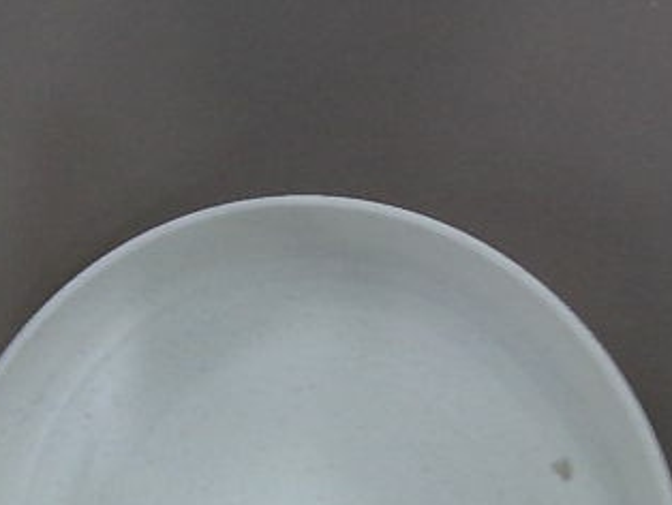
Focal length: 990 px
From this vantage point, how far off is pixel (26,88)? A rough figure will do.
33 cm
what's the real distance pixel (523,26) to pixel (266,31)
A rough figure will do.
8 cm
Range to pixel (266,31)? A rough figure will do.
31 cm
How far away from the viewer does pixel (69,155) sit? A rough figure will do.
32 cm
